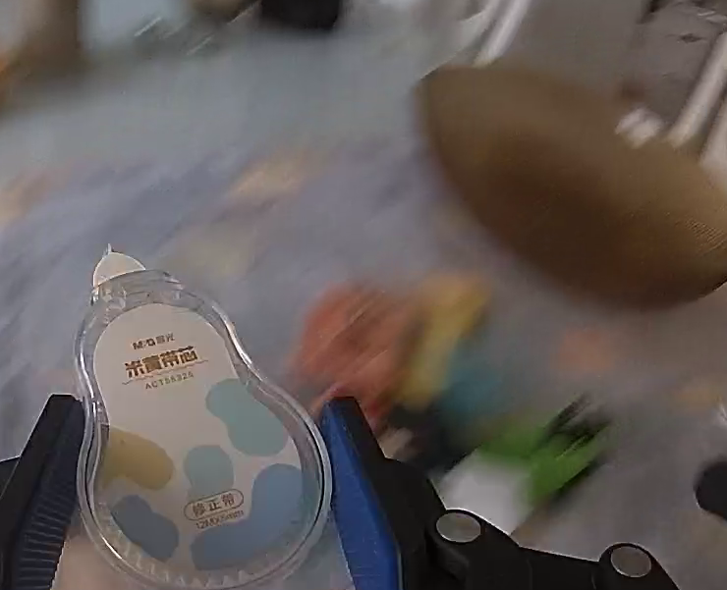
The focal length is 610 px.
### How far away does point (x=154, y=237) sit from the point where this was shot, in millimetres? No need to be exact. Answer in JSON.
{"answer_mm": 331}

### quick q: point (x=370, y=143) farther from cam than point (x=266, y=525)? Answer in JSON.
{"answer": true}

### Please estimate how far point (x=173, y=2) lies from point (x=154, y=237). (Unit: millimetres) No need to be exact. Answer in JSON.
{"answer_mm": 484}

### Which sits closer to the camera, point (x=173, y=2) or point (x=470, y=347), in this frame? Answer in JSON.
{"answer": "point (x=470, y=347)"}

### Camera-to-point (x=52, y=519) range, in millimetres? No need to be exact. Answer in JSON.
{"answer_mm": 82}

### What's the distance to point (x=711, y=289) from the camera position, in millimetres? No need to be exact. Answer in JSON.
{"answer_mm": 319}

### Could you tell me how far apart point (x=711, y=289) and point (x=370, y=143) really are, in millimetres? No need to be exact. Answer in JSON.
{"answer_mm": 281}

